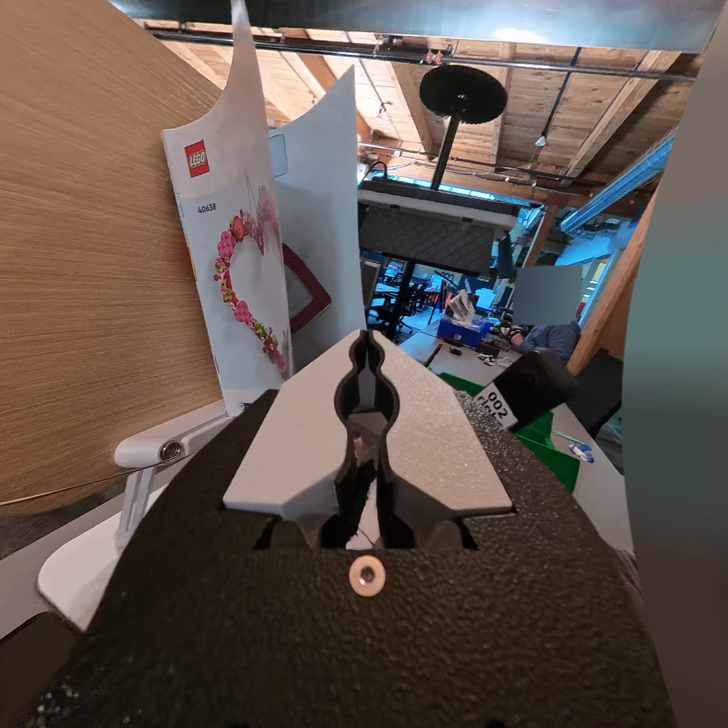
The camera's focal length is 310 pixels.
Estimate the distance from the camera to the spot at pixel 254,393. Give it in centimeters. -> 19.1 cm
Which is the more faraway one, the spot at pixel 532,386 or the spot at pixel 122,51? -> The spot at pixel 532,386
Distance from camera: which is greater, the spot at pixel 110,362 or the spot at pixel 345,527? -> The spot at pixel 345,527
